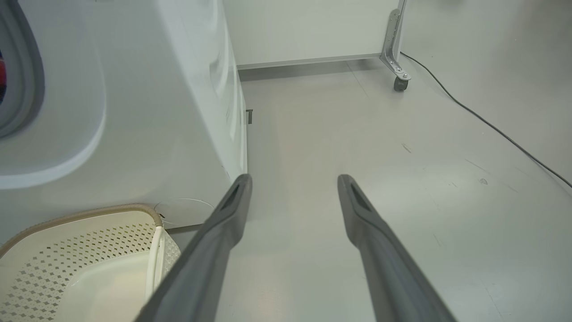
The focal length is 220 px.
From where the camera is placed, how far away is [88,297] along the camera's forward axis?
381 mm

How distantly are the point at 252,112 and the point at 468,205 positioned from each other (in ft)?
2.09

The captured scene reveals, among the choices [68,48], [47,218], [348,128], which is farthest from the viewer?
[348,128]

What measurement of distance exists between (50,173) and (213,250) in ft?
1.26

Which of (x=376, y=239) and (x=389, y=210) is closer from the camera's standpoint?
(x=376, y=239)

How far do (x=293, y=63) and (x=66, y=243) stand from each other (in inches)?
32.28

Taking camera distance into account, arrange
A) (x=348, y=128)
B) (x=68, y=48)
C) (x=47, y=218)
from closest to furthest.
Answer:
(x=68, y=48)
(x=47, y=218)
(x=348, y=128)

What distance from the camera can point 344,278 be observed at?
38.8 cm

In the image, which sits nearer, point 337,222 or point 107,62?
point 107,62

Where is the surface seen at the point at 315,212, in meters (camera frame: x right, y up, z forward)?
(0.068, -0.113, 0.479)

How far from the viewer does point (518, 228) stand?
0.43 meters

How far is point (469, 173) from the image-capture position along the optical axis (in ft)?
1.74

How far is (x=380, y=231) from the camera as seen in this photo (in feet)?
0.23

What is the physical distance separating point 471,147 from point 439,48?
696 mm

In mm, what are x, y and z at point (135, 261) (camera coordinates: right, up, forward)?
(-289, -197, 420)

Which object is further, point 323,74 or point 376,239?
point 323,74

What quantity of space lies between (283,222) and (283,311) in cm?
15.8

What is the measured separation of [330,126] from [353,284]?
0.43m

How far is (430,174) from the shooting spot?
21.09 inches

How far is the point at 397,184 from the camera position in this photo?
52.1cm

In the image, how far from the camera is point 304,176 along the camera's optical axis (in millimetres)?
546

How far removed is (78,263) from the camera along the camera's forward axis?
39.9cm

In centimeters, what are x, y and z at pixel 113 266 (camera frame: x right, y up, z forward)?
(-33.3, -20.6, 41.8)
